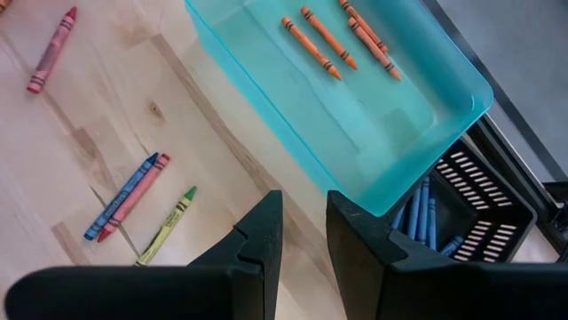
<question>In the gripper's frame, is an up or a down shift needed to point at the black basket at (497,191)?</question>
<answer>down</answer>
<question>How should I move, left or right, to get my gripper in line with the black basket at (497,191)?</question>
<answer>right</answer>
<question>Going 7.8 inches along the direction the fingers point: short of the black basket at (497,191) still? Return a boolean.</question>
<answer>false</answer>
